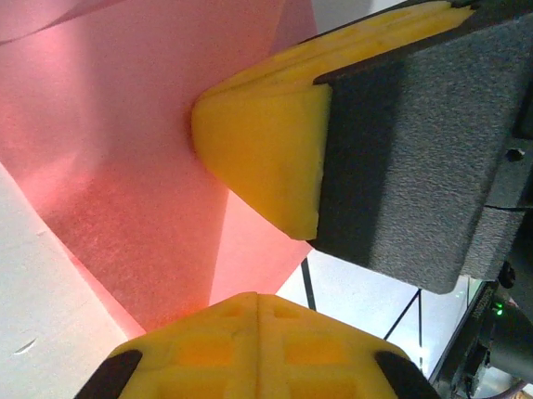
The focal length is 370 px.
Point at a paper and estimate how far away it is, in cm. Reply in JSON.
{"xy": [79, 104], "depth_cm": 7.5}
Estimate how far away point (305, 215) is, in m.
0.075
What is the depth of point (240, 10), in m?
0.099
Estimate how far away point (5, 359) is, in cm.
7.3
